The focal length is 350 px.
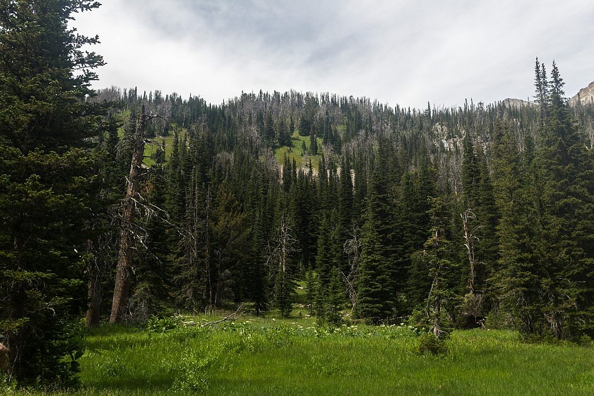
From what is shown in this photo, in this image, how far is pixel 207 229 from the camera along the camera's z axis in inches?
1708

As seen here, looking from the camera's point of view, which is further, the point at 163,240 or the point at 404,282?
the point at 404,282

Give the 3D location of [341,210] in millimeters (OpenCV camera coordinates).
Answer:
(9291, 2638, 72875)

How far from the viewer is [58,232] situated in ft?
30.5

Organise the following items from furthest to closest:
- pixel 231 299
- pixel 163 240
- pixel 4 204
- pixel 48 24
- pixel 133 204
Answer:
pixel 231 299
pixel 163 240
pixel 133 204
pixel 48 24
pixel 4 204

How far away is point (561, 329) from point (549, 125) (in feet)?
43.4

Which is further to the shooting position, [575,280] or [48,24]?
[575,280]

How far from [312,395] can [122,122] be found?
44.1ft

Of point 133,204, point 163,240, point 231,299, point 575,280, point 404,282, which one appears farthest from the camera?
point 231,299

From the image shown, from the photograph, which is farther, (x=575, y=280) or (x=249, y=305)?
(x=249, y=305)

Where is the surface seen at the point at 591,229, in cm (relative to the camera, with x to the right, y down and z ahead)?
(1781, 189, 2133)

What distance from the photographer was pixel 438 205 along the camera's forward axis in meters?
16.2

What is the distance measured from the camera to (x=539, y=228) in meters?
22.5

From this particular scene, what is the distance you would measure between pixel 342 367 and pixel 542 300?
16.3 m

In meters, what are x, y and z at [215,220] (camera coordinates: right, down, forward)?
(-11.47, 3.18, 49.62)

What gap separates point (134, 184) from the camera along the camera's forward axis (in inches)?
659

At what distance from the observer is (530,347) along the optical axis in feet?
55.8

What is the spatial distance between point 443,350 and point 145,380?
1081 centimetres

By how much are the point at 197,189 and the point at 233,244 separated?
896cm

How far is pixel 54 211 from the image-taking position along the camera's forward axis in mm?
8773

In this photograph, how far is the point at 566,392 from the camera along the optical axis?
8969 millimetres

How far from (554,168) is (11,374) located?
93.2 feet

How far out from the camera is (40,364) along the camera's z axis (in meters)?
8.40
